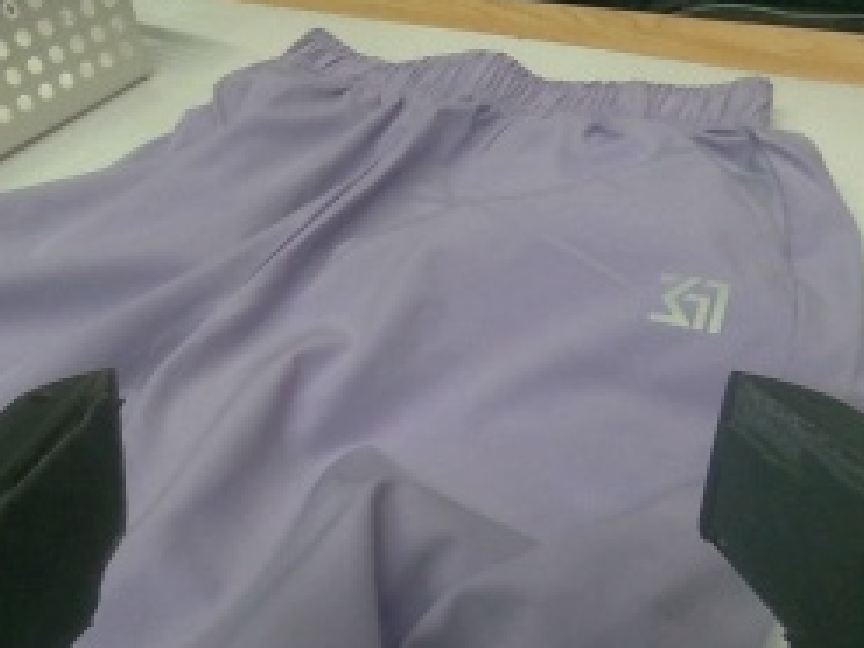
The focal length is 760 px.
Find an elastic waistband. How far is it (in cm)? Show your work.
Pixel: (480, 75)
Edges: (285, 58), (768, 108)
Size in pixels = sqrt((768 - 285)**2 + (108 - 58)**2) = 486 px
Physical size ~ 24.6 cm
Depth = focal length * physical size / size in pixels = 760 * 24.6 / 486 = 38.5 cm
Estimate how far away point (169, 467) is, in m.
0.25
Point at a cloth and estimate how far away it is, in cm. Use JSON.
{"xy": [425, 281], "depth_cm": 29.3}
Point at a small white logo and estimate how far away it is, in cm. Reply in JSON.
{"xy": [697, 295], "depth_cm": 26.4}
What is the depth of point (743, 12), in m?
1.72
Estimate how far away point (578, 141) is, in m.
0.34
